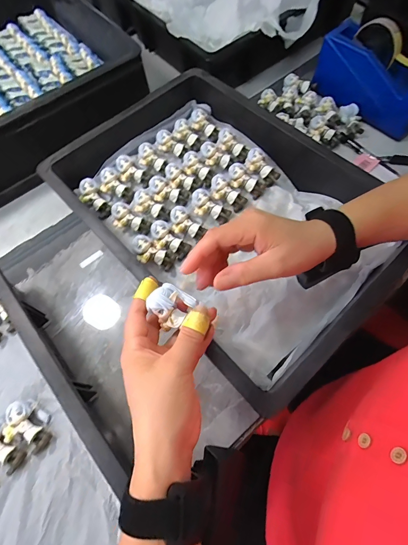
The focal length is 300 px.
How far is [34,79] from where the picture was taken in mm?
573

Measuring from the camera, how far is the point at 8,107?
21.65 inches

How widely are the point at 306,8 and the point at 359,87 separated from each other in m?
0.176

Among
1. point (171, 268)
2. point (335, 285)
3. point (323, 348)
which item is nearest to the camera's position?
point (323, 348)

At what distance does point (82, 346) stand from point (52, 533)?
0.651 feet

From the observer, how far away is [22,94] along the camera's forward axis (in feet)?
1.837

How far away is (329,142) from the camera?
49.4 centimetres

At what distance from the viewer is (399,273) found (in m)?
0.323

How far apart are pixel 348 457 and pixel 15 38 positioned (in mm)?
878

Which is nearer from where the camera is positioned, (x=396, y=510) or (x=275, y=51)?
(x=396, y=510)

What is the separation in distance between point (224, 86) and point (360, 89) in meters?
0.215

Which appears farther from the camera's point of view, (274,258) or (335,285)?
(335,285)

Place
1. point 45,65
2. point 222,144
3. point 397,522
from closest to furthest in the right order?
point 397,522, point 222,144, point 45,65

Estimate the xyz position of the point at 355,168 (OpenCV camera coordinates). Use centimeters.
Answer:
(19.4, -13.3, 37.9)

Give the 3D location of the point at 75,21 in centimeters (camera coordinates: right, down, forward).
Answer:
(-24.9, -48.6, 59.5)

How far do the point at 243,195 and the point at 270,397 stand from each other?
293mm

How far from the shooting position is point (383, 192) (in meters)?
0.292

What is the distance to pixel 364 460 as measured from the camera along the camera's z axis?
9.16 inches

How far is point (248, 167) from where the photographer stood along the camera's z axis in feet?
1.514

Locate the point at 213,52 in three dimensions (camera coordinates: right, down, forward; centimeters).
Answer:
(1.7, -37.3, 51.1)

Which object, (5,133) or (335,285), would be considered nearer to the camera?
(335,285)

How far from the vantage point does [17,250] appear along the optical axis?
490 millimetres

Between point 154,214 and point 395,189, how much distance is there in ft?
1.003
